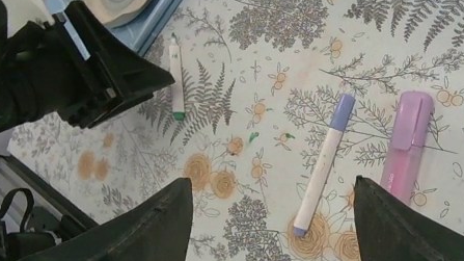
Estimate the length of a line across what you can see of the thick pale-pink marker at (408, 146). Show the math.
Physical size ≈ 2.3 cm
Edge pixels: (390, 142), (422, 150)
Size in the image = √((422 - 390)² + (150 - 142)²) = 33 px
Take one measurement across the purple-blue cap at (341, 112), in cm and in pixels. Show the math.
Physical size ≈ 3.1 cm
Edge pixels: (335, 129), (349, 94)
Size in the image = √((349 - 335)² + (129 - 94)²) = 38 px
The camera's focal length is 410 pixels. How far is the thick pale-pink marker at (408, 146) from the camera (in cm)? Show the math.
Distance from the camera = focal length × physical size / size in the image = 410 × 2.3 / 33 = 28.6 cm
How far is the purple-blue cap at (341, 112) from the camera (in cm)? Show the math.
Distance from the camera = focal length × physical size / size in the image = 410 × 3.1 / 38 = 33.4 cm
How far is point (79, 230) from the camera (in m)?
0.529
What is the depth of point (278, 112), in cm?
38.0
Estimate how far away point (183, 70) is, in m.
0.471
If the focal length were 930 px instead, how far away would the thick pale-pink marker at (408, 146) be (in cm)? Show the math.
Distance from the camera = focal length × physical size / size in the image = 930 × 2.3 / 33 = 64.8 cm
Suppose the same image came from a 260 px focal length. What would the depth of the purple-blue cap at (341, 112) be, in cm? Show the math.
Distance from the camera = focal length × physical size / size in the image = 260 × 3.1 / 38 = 21.2 cm
